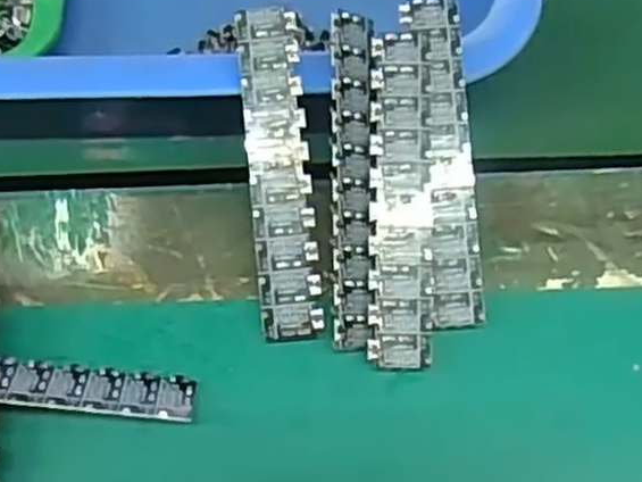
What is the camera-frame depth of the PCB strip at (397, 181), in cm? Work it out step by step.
Edges: (403, 30), (399, 370)
Real size parallel to the image plane ≈ 11.0 cm
Apparent size = √((403 − 399)² + (370 − 30)²) = 340 px
Focal length ≈ 830 px
Depth = focal length × real size / apparent size = 830 × 11.0 / 340 = 26.9 cm
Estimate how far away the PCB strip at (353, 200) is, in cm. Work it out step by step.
Edges: (351, 13), (349, 349)
Real size parallel to the image plane ≈ 10.9 cm
Apparent size = √((351 − 349)² + (349 − 13)²) = 336 px
Depth = focal length × real size / apparent size = 830 × 10.9 / 336 = 26.9 cm
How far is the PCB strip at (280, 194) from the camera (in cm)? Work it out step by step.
Edges: (268, 8), (293, 340)
Real size parallel to the image plane ≈ 10.9 cm
Apparent size = √((293 − 268)² + (340 − 8)²) = 333 px
Depth = focal length × real size / apparent size = 830 × 10.9 / 333 = 27.2 cm
